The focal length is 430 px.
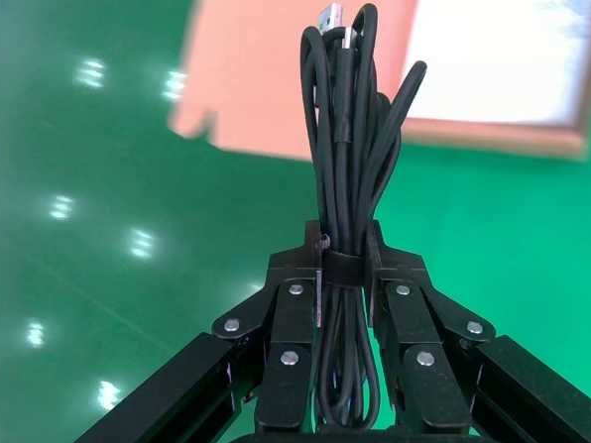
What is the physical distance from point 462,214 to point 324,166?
250 millimetres

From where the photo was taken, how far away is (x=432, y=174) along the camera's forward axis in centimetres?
37.7

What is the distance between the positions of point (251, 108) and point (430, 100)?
0.595 ft

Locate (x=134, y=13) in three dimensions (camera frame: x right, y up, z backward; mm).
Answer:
(-222, 288, -609)

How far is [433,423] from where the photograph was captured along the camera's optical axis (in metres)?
0.076

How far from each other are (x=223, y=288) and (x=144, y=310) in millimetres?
144

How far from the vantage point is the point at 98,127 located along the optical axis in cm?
64.7

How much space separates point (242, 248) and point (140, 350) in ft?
0.735

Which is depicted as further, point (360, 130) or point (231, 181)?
point (231, 181)

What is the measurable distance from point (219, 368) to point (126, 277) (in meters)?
0.550

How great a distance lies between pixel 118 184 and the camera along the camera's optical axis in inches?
24.37

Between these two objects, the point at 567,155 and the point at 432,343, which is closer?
the point at 432,343

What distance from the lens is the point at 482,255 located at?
1.156ft

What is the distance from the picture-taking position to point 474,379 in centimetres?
10.1

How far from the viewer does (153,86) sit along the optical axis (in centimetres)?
58.4

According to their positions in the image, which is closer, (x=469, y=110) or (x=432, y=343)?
(x=432, y=343)

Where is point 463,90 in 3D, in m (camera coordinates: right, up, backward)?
(0.145, 0.113, -0.364)

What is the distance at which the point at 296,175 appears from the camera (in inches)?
17.95

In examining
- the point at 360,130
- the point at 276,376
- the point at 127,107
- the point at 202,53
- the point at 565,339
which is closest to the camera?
the point at 276,376

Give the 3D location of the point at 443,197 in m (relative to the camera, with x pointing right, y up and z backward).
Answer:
(0.130, 0.021, -0.371)

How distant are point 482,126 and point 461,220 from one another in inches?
3.19

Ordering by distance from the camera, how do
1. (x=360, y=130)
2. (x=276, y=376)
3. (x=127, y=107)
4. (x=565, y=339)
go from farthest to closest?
(x=127, y=107)
(x=565, y=339)
(x=360, y=130)
(x=276, y=376)

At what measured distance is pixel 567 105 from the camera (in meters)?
0.320
